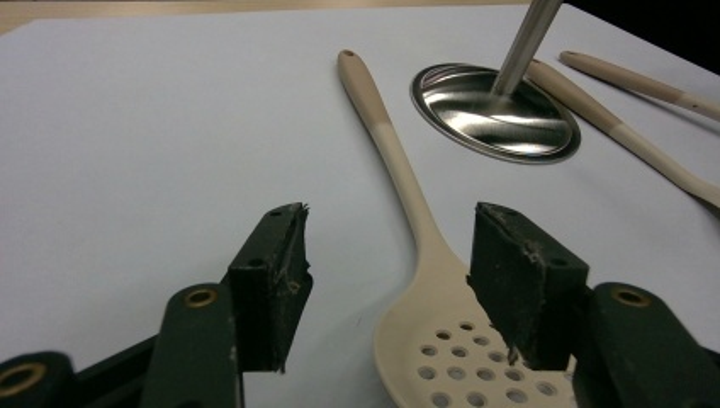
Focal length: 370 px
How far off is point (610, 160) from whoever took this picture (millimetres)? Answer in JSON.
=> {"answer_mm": 294}
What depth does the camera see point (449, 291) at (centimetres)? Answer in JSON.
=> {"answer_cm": 16.9}
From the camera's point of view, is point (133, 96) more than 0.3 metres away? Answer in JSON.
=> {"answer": false}
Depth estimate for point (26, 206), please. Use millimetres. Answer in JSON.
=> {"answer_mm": 170}
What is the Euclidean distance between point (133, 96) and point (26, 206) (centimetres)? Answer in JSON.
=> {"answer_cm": 10.4}
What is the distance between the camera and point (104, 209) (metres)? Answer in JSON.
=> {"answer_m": 0.176}
